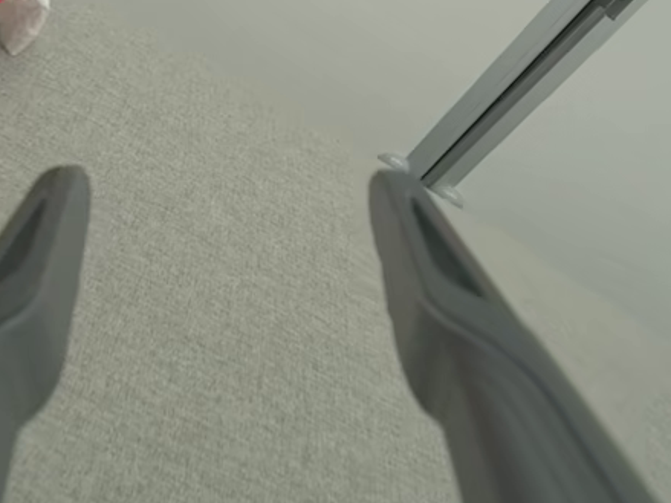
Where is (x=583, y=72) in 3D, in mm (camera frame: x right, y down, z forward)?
(236, -172, 733)

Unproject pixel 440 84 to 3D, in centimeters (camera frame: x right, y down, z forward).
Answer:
(10.3, -16.3, 73.9)

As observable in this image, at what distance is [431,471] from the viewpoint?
11.49 inches

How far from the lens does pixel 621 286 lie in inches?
34.98

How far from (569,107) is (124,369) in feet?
2.04

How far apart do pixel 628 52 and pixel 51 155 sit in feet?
1.97

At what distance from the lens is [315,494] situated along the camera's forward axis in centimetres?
25.2

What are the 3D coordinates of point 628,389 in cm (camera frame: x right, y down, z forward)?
(15.5, 7.2, 43.4)

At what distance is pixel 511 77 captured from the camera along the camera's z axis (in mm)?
738

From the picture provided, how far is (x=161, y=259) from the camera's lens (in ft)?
0.90

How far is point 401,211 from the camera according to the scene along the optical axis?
0.315 feet

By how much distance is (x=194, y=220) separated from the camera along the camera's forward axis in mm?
302

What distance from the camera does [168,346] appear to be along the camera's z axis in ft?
0.83

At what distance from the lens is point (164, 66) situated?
37.9 cm
